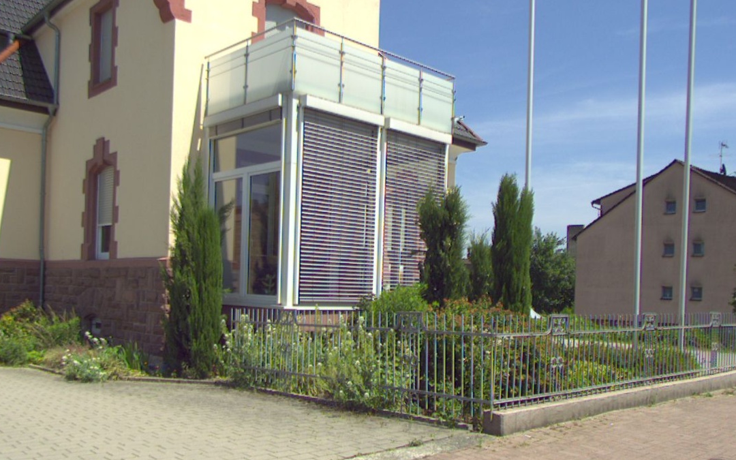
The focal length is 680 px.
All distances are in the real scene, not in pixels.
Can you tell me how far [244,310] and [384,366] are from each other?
412 cm

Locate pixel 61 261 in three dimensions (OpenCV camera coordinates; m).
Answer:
(-7.48, 0.71, 15.85)

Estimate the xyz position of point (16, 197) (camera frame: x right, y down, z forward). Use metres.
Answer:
(-8.86, -0.80, 16.39)

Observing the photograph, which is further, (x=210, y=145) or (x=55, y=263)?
(x=55, y=263)

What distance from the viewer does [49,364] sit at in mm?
11907

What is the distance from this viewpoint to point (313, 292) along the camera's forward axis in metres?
12.8

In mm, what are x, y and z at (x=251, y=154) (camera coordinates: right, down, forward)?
(-2399, -1492, 13873)

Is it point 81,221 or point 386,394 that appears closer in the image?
point 386,394

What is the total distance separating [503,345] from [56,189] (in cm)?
1330

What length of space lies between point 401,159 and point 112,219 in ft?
21.1

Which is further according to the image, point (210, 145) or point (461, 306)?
point (210, 145)

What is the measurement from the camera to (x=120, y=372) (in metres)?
10.7

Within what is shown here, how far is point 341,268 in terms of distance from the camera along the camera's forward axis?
14187 millimetres

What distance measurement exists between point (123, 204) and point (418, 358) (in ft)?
26.7

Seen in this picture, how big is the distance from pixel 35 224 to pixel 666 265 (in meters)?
41.8

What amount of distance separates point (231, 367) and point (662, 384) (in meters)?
6.32

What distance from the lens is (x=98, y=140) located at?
1480 cm

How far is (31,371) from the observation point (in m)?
11.6

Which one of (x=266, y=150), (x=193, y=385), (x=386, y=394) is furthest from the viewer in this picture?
(x=266, y=150)

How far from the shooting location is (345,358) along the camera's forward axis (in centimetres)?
815

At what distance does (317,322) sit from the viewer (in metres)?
9.26

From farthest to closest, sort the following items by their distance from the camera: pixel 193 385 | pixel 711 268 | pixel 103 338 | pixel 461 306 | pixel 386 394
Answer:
1. pixel 711 268
2. pixel 103 338
3. pixel 193 385
4. pixel 461 306
5. pixel 386 394

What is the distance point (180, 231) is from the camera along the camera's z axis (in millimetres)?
11305
